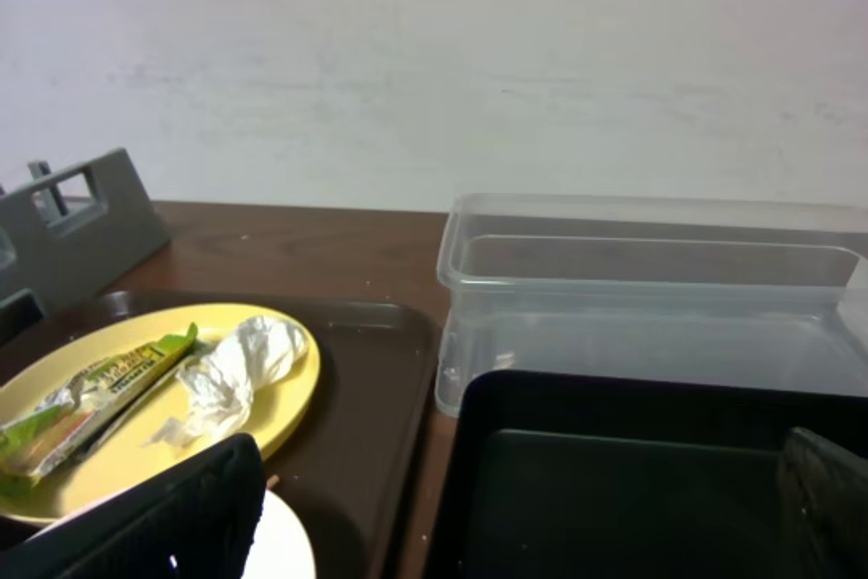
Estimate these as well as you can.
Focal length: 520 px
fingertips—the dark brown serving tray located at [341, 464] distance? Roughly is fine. ~9 inches
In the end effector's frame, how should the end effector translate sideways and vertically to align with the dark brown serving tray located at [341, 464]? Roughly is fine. Left by 4 inches, then down by 6 inches
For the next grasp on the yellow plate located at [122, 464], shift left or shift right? Left
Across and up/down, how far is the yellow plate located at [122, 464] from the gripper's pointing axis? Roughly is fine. Left by 9 inches, then down by 5 inches
